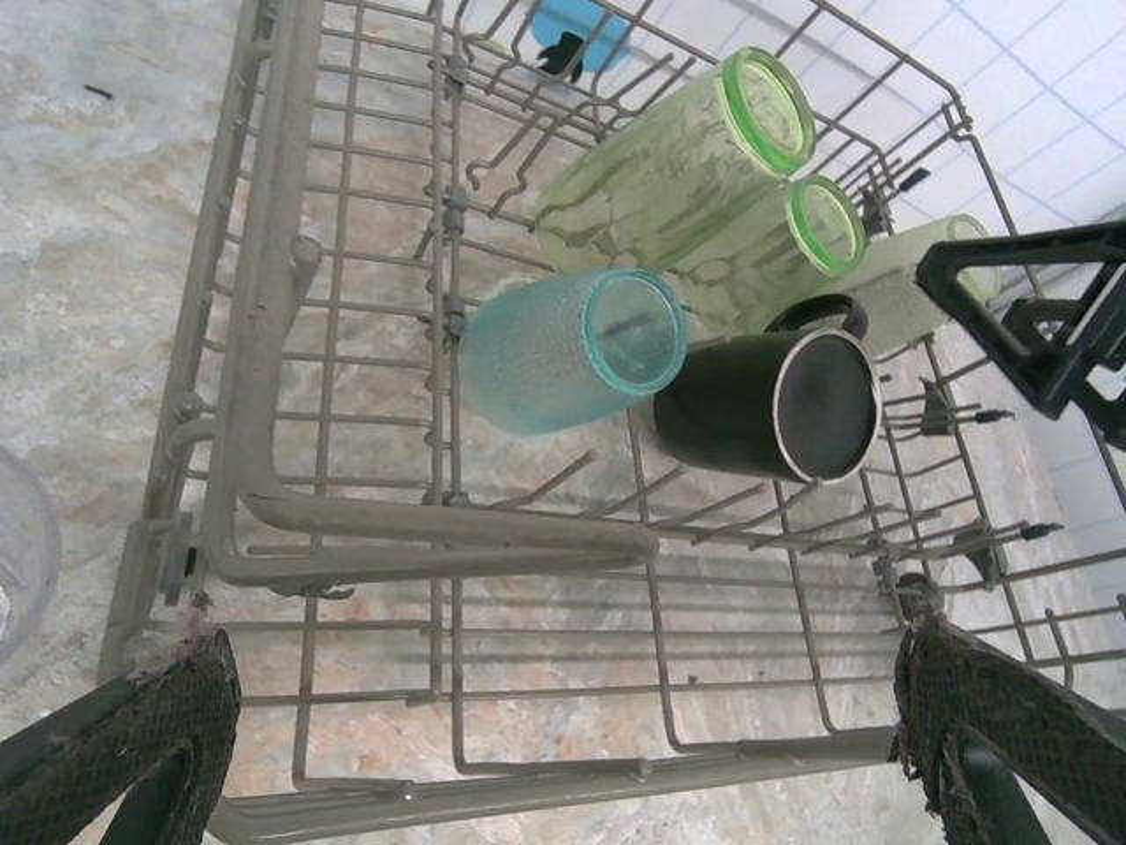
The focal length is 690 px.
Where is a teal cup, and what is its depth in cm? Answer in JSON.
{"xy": [572, 347], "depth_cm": 27.6}
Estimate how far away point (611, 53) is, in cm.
56.4
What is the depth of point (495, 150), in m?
0.49
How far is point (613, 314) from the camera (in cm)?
29.0
